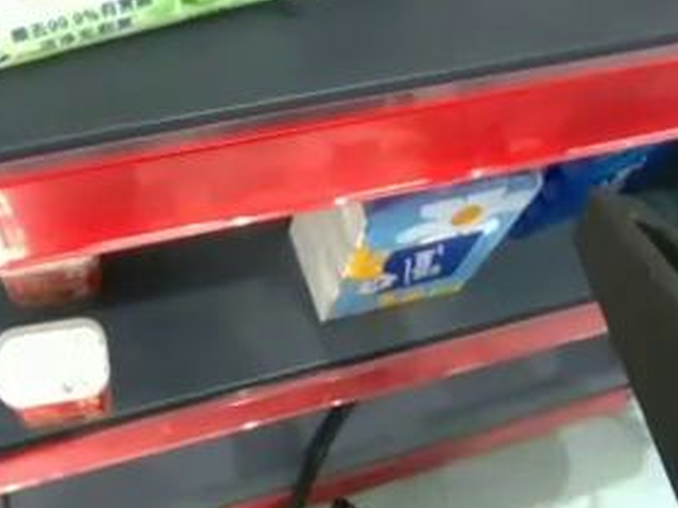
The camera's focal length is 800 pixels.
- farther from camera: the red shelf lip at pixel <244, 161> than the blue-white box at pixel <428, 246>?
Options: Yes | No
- No
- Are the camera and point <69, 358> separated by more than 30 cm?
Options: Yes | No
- Yes
